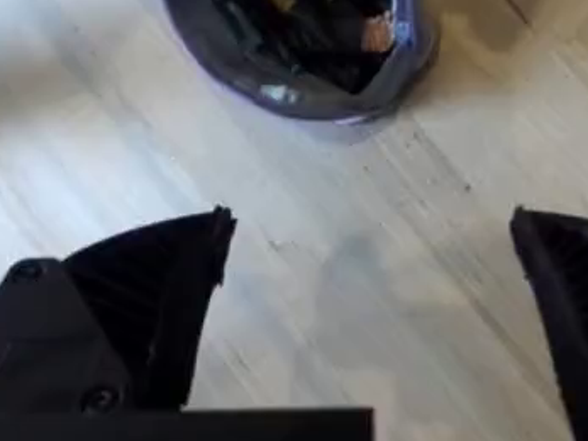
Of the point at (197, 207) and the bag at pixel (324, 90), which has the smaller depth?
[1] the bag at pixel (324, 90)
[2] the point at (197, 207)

1

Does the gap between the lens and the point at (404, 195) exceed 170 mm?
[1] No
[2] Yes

2

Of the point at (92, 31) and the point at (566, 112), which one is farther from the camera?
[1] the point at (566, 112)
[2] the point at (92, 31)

2

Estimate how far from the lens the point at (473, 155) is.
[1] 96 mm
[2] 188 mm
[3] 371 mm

3

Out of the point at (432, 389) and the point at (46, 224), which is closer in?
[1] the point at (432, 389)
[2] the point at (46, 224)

1

